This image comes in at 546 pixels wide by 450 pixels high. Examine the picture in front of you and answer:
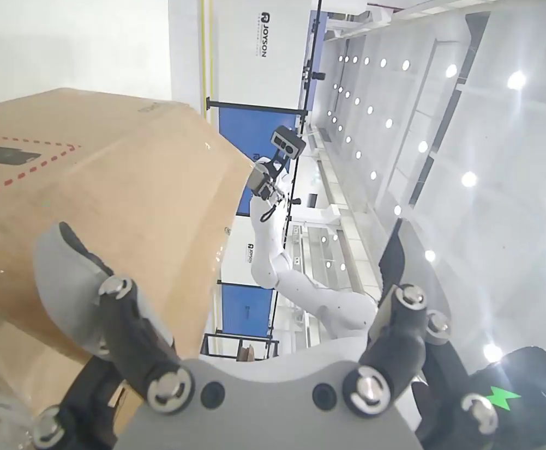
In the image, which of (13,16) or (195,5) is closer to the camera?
(13,16)

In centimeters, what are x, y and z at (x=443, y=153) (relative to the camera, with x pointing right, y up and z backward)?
(305.3, 128.2, -456.1)

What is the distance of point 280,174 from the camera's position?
1.920 ft

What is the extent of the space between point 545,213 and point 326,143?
4.993 metres

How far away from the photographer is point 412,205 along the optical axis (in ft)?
17.468

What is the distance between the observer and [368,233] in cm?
621.9

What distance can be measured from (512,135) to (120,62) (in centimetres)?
485.4

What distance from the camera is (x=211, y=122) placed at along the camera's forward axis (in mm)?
2997

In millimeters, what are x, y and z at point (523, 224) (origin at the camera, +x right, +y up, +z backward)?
(3461, -3, -3462)

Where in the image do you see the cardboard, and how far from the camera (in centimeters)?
(100, 181), 15.9 centimeters

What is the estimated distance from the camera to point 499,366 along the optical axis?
46.9cm

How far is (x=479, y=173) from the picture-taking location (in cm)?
399.2

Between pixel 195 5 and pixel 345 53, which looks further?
pixel 345 53

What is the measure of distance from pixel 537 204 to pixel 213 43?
4454mm

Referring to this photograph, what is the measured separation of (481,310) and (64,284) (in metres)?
5.224

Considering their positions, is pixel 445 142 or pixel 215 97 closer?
pixel 215 97

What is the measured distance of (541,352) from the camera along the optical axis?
428 mm

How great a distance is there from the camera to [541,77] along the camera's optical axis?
3020mm
